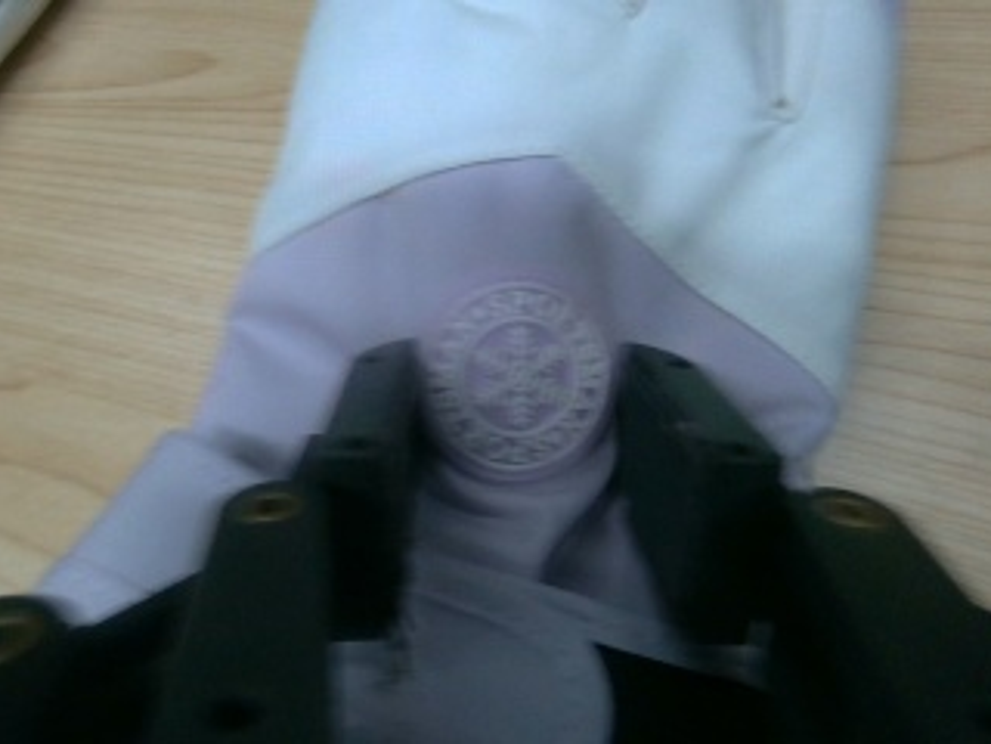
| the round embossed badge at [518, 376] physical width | 2.7 cm |
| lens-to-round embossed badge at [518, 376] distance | 9.5 cm |
